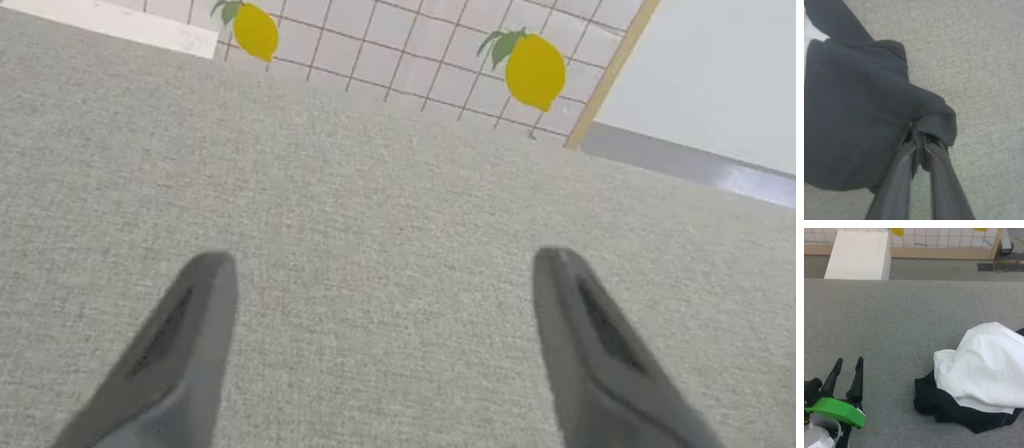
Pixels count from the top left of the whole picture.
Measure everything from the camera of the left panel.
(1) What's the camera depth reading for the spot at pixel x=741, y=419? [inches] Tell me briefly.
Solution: Along the camera's viewing axis, the spot at pixel x=741, y=419 is 10.7 inches out.
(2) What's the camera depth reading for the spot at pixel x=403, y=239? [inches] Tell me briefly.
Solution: Along the camera's viewing axis, the spot at pixel x=403, y=239 is 11.4 inches out.
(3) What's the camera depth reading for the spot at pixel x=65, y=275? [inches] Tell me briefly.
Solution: Along the camera's viewing axis, the spot at pixel x=65, y=275 is 8.7 inches out.
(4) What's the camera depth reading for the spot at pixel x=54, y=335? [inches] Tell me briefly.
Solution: Along the camera's viewing axis, the spot at pixel x=54, y=335 is 7.9 inches out.
